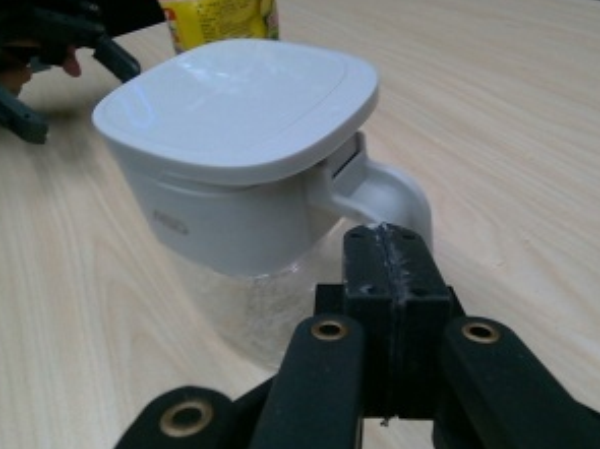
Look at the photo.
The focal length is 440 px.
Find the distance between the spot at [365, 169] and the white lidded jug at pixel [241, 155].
~4.0 cm.
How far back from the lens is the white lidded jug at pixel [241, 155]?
~11.9 cm.
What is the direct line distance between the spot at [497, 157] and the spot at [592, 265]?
~9.8 cm.
